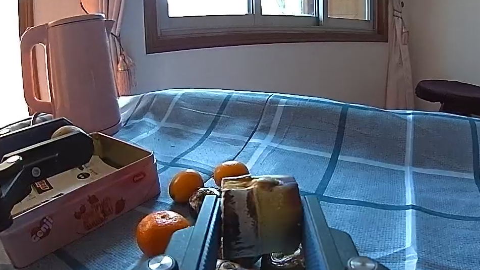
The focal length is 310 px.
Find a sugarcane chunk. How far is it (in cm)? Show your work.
Position in the image: (261, 215)
Endpoints: (261, 175), (263, 255)
Size in pixels = sqrt((263 - 261)^2 + (255 - 175)^2) = 80 px
Real size: about 3.0 cm
Distance = focal length * real size / size in pixels = 310 * 3.0 / 80 = 11.6 cm
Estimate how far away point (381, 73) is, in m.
2.308
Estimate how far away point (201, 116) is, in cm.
53.8
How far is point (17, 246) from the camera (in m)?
0.195
